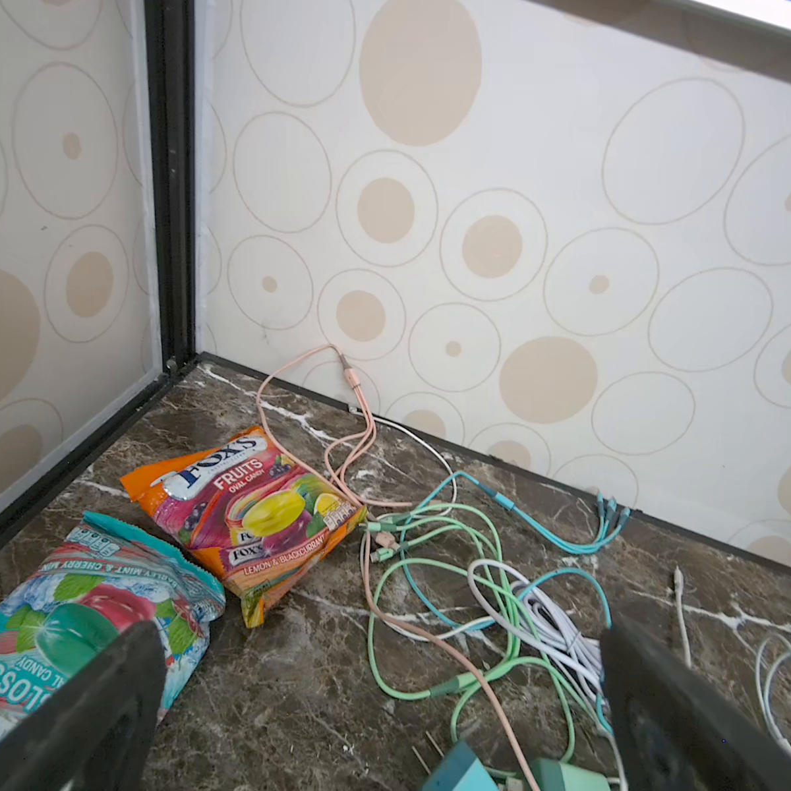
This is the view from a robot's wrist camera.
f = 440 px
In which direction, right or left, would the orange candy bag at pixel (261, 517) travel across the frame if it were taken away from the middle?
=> left
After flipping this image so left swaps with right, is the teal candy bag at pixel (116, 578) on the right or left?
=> right
